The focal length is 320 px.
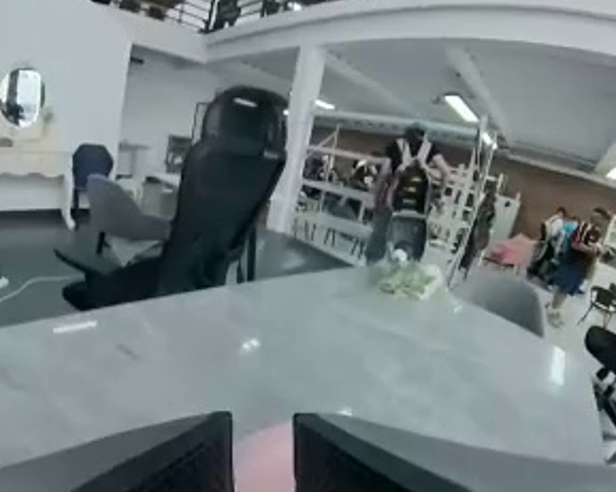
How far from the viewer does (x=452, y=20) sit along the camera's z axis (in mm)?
2377

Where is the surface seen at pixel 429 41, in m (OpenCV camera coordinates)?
(1.158, -1.892, 2.654)

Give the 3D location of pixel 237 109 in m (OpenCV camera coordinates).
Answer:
(-0.170, -0.343, 0.753)

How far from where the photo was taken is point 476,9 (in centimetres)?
222.8

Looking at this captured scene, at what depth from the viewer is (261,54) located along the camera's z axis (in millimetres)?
3988

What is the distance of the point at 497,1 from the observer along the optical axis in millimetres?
2049

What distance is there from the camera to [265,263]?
9.532ft

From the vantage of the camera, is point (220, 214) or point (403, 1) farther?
point (403, 1)

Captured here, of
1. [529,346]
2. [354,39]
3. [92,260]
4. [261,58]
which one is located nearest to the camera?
[529,346]

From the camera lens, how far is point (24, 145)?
205.1 centimetres

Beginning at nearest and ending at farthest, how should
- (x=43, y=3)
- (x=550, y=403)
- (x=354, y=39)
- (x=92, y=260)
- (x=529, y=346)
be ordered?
1. (x=550, y=403)
2. (x=529, y=346)
3. (x=92, y=260)
4. (x=43, y=3)
5. (x=354, y=39)

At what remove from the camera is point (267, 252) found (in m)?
3.16

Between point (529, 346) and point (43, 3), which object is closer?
point (529, 346)

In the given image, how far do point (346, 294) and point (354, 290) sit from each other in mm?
43

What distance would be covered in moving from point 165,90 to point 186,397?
5.50 m

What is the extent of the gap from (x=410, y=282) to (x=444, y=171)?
1855 millimetres

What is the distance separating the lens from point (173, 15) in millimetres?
4096

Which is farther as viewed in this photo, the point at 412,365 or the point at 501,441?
the point at 412,365

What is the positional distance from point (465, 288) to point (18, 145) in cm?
326.1

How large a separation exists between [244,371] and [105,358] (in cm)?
18.1

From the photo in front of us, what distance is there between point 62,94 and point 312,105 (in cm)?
259.5

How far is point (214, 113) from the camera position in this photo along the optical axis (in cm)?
72.5

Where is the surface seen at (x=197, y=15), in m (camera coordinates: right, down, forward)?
(-1.602, -3.552, 4.127)
